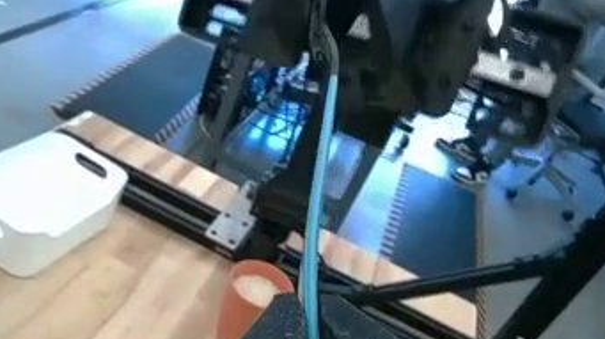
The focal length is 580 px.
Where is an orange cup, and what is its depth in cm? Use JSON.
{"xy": [258, 279], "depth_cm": 69.3}
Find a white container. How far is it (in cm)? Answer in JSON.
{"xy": [41, 190], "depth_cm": 72.5}
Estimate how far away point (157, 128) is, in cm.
272.3
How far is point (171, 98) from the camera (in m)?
2.995
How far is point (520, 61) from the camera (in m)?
0.276
